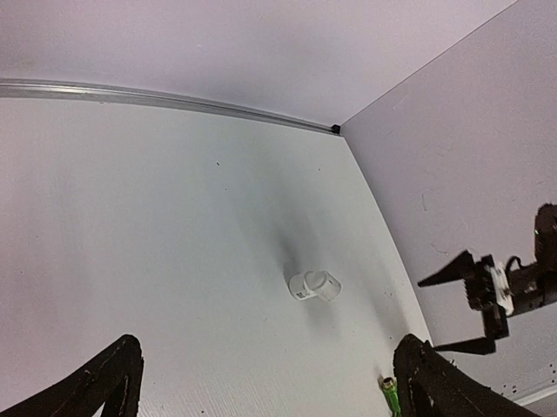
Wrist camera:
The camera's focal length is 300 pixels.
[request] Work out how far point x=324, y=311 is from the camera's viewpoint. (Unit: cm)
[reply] ~43.5 centimeters
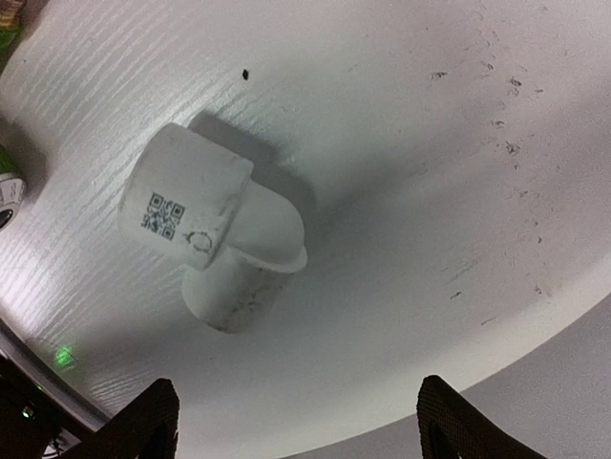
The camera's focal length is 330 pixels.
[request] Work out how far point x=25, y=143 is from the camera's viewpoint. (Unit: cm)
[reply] ~10.5 centimeters
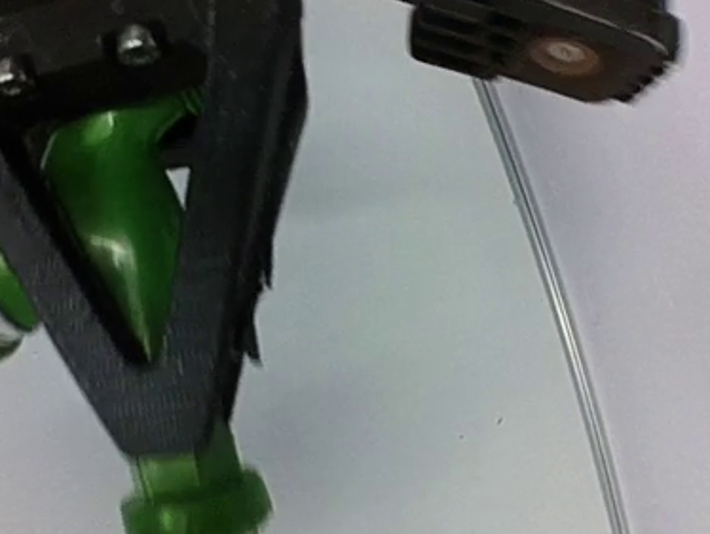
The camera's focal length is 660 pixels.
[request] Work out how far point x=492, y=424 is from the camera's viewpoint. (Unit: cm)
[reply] ~48.1 centimeters
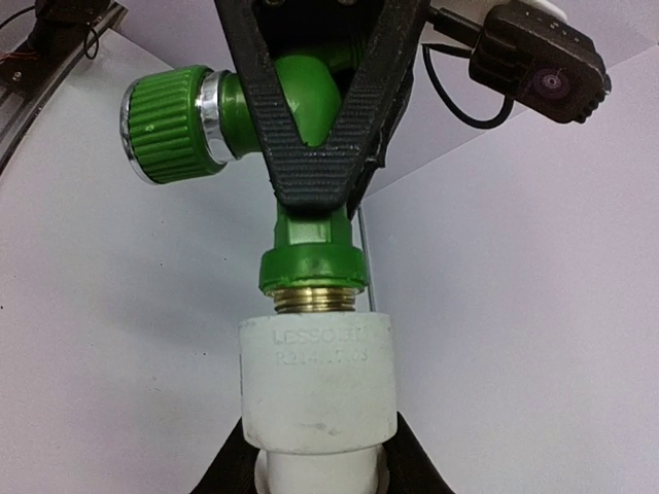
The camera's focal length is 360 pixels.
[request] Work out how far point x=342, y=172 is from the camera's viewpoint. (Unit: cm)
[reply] ~8.2 centimeters
